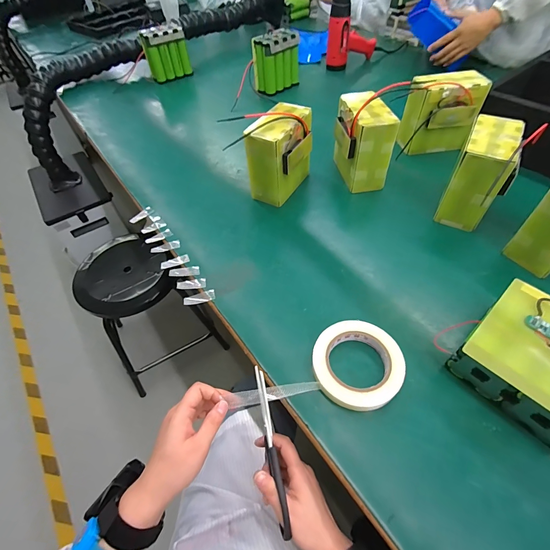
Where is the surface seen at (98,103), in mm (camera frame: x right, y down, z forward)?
(-643, -625, 1113)

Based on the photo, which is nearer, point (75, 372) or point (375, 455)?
point (375, 455)

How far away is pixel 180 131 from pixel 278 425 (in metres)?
1.139

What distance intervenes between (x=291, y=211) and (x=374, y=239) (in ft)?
0.578

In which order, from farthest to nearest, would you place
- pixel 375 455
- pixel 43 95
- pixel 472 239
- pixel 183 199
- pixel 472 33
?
pixel 43 95, pixel 472 33, pixel 183 199, pixel 472 239, pixel 375 455

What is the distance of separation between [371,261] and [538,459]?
0.330m

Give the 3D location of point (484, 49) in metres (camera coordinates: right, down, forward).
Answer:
(0.672, -0.722, 0.981)

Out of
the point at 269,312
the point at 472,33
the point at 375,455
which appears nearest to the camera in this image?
the point at 375,455

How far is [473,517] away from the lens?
1.042 ft

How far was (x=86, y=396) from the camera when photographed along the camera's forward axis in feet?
3.595

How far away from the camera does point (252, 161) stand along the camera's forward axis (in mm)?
574

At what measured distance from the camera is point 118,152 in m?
0.847

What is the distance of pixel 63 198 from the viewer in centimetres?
116.2

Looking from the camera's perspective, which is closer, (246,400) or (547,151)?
(246,400)

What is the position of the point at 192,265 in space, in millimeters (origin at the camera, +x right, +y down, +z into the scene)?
(-150, -18, 556)

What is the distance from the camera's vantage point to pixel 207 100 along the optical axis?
3.766 ft

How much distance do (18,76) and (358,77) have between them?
2005 mm

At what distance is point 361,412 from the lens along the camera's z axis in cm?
38.5

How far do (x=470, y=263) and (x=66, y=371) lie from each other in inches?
53.08

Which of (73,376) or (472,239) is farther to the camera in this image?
(73,376)

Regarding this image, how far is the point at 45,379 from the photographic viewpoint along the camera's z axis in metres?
1.162

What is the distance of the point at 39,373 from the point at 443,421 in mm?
1382

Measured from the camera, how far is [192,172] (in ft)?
2.545
